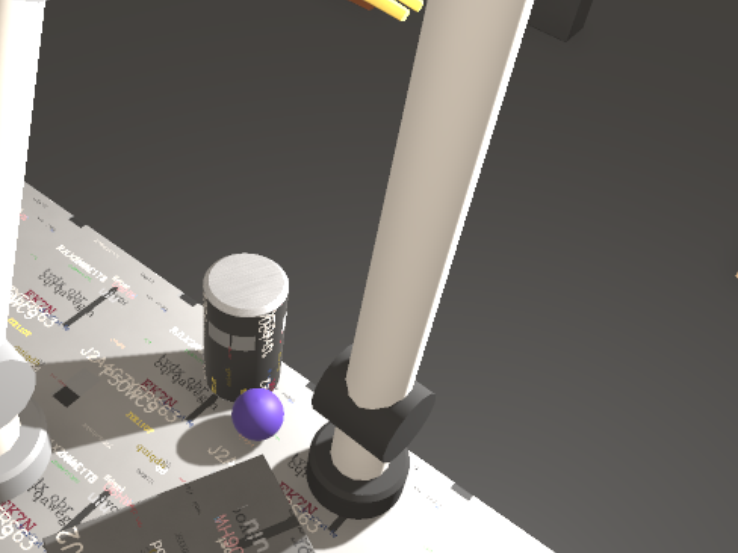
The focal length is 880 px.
(1) Nearer to camera: the spot at pixel column 300, row 166, or the ball at column 257, row 414?
A: the ball at column 257, row 414
B: the spot at pixel column 300, row 166
Solution: A
(2) Estimate depth: the can at column 244, row 324.
A: 49.5 inches
B: 25.9 inches
Solution: B
(3) What depth would a depth sensor at the camera report for the spot at pixel column 61, row 287?
A: 31.4 inches
B: 58.4 inches
Solution: A
(4) Tell me how far it is between the ball at column 257, row 414 and the can at column 244, row 324.
A: 4.5 inches
B: 6.5 inches
C: 3.1 inches
Solution: C
(5) What is the depth value of the spot at pixel column 21, row 414?
A: 11.8 inches
B: 26.0 inches
C: 5.4 inches
Solution: B
